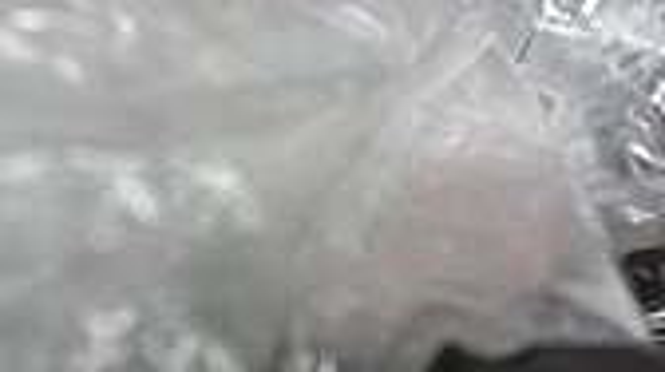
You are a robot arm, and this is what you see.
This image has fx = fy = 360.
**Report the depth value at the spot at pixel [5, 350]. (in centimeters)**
about 8.0 centimeters

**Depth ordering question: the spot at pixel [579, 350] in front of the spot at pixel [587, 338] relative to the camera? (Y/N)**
Y

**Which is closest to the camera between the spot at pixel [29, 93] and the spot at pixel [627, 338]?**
the spot at pixel [29, 93]

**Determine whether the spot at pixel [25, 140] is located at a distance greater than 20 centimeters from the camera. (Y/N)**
N

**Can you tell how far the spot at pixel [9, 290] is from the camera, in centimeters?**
about 8.3 centimeters

